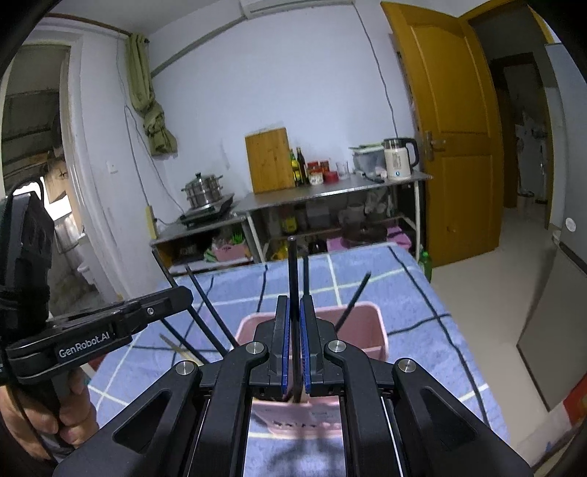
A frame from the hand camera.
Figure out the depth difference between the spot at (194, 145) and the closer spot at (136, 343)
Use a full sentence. The range offset of the spot at (194, 145) beyond the spot at (136, 343) is 1.09 meters.
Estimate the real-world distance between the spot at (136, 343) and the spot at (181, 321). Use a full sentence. In the real scene, the spot at (136, 343) and the spot at (181, 321) are separated by 0.14 meters, point to point.
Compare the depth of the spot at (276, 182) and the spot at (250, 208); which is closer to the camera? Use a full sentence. Comparing the spot at (276, 182) and the spot at (250, 208), the smaller distance from the camera belongs to the spot at (250, 208).
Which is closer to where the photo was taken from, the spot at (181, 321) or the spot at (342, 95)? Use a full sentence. Between the spot at (342, 95) and the spot at (181, 321), the nearer to the camera turns out to be the spot at (181, 321).
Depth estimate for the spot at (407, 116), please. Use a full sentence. In camera coordinates, the spot at (407, 116) has a depth of 1.32 meters.
